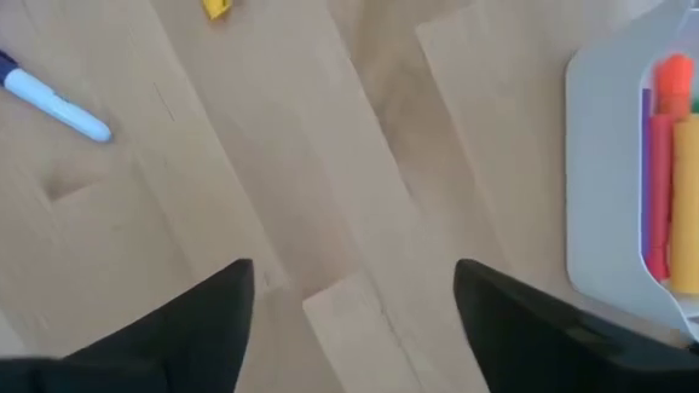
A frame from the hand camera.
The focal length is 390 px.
### does the purple-capped marker @ (27, 82) fall within 30 cm of gripper tips
a) Yes
b) No
a

